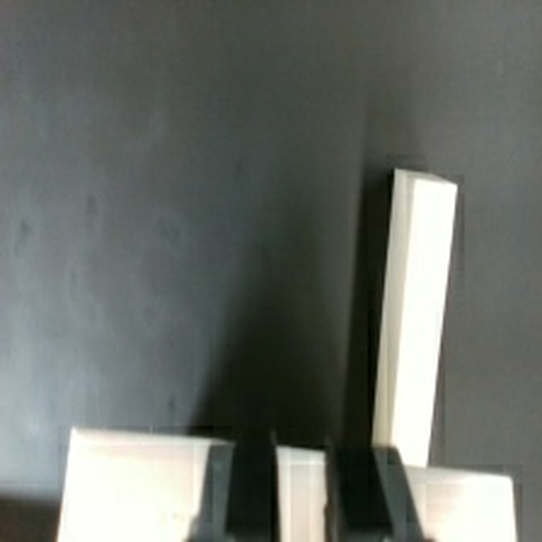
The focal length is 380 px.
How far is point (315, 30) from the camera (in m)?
0.202
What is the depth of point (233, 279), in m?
0.218
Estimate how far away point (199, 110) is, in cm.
20.6
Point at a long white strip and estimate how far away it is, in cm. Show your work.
Position in the image: (424, 206)
Edges: (383, 315), (441, 321)
Span in pixels = √((441 - 383)² + (321 - 315)²) = 58 px
Actual span ≈ 3.1 cm
Distance = focal length · actual span / span in pixels = 380 · 3.1 / 58 = 20.3 cm
